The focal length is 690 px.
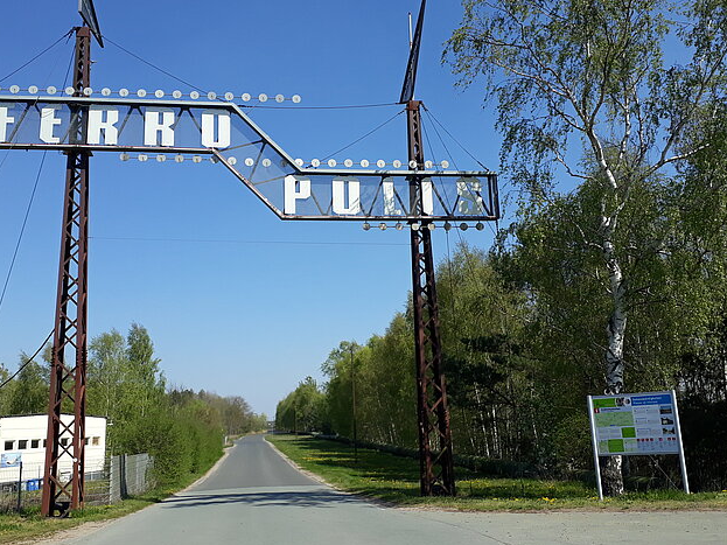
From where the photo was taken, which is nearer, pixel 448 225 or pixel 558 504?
pixel 558 504

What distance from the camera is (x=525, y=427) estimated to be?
32967mm

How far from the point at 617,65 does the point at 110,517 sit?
17826mm

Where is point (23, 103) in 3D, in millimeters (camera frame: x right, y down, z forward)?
(-8851, -4409, 17522)

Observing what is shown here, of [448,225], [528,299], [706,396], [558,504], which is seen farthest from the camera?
[528,299]

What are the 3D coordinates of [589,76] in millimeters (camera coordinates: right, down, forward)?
(6292, -5465, 19478)

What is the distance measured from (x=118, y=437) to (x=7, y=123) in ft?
60.9

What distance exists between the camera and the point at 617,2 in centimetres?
1863

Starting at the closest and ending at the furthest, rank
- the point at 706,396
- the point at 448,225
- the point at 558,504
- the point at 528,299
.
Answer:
the point at 558,504
the point at 448,225
the point at 706,396
the point at 528,299

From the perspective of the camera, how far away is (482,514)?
15832 mm

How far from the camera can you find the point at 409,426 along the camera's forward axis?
180 feet

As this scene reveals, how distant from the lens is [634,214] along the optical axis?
18660 mm

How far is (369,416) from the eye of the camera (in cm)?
7494

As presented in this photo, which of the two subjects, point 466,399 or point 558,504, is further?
point 466,399

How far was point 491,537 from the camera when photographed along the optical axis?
11.3m

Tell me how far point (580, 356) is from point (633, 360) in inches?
67.1

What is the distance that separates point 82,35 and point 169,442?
1973 cm

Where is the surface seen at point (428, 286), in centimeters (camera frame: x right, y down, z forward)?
(189, 41, 2020)

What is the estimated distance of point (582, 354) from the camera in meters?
23.7

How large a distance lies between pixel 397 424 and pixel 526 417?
102ft

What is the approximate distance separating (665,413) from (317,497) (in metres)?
10.8

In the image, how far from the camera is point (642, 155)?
19378mm

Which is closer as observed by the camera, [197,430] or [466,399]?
[466,399]
